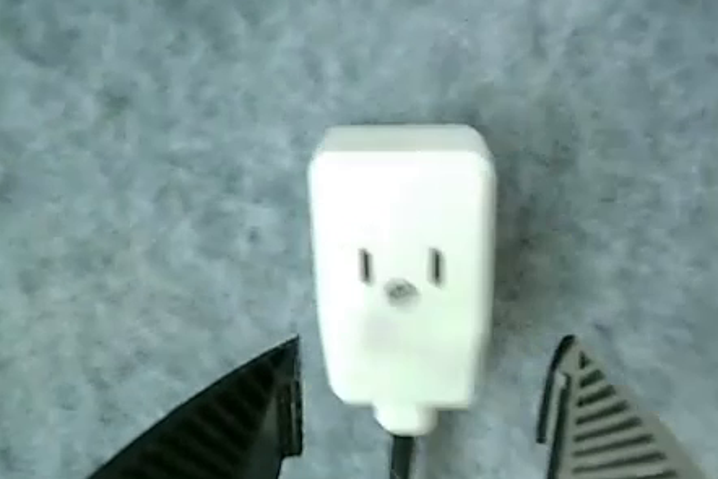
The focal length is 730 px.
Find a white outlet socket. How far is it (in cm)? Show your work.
Location: (398, 254)
Edges: (401, 127), (401, 401)
Size in the image = 401 - 127 = 274 px
True size: about 4.9 cm
Depth = focal length * true size / size in the image = 730 * 4.9 / 274 = 13.1 cm
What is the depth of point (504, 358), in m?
0.155
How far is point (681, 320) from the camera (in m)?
0.151
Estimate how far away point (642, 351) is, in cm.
15.5
